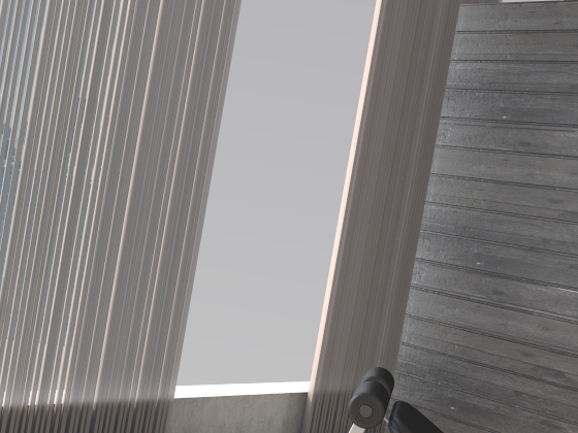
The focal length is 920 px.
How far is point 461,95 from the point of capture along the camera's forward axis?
4.04m

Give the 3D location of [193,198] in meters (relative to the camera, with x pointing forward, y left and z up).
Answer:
(3.68, 0.39, 0.07)

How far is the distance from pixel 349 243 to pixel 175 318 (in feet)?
3.75

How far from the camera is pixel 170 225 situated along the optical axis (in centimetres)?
358

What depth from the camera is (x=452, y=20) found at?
493 centimetres

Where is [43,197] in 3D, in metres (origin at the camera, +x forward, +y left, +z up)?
(3.17, 0.86, 0.07)

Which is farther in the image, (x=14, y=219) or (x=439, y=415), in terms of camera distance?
(x=439, y=415)

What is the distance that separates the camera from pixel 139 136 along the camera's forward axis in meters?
3.45

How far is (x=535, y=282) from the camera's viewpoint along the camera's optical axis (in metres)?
3.74

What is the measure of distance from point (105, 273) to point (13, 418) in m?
0.62

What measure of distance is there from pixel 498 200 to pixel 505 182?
8 centimetres

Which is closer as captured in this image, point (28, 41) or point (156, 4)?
point (28, 41)

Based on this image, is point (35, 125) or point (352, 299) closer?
point (35, 125)

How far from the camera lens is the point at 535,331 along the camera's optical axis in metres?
3.71

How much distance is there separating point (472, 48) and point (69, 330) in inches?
82.3

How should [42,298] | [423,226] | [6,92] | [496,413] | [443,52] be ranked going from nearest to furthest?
1. [6,92]
2. [42,298]
3. [496,413]
4. [423,226]
5. [443,52]

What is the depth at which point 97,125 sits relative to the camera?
3.25m

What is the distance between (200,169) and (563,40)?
5.05 ft

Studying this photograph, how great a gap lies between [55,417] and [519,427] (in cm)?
182

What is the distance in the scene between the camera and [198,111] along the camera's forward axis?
142 inches

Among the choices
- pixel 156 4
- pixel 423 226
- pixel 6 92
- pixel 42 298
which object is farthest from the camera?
pixel 423 226

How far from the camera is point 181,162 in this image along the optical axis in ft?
11.7

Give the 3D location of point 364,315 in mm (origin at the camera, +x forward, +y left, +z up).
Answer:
(4664, -380, -504)
